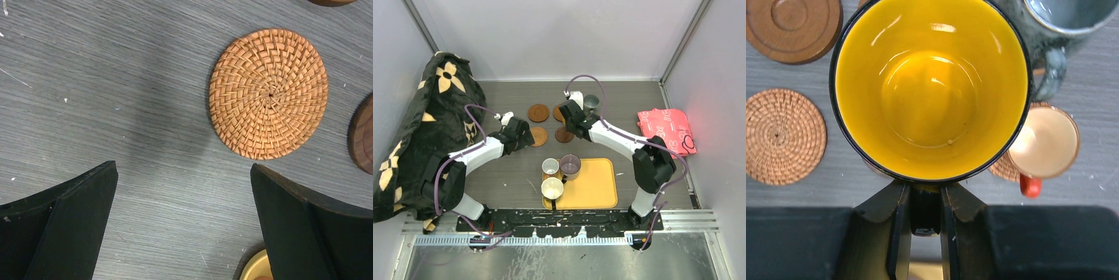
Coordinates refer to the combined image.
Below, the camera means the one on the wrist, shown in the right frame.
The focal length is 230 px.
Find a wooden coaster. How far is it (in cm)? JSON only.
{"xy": [792, 27], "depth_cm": 24.8}
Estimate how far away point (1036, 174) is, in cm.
20.2
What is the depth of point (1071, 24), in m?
0.184
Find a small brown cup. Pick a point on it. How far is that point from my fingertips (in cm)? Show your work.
Where the fingertips would meet: pixel (926, 170), depth ~ 14.9 cm
Small brown cup: pixel (1045, 142), depth ~ 20.8 cm
Ahead = object depth - fingertip depth = 20.8 - 14.9 = 5.9 cm
Right of the fingertips ~ 10.9 cm
Down from the fingertips ~ -1.8 cm
Distance = sqrt(ahead**2 + right**2 + down**2) = sqrt(5.9**2 + 10.9**2 + (-1.8)**2) = 12.5 cm
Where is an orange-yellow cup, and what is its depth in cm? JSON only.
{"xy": [929, 88], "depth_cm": 13.1}
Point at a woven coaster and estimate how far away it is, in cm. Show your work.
Position in the image: (781, 137)
Edges: (786, 89), (786, 184)
Apparent size = 184 - 89 = 95 px
True size ~ 10.5 cm
Depth = focal length * true size / apparent size = 230 * 10.5 / 95 = 25.4 cm
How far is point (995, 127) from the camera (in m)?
0.112
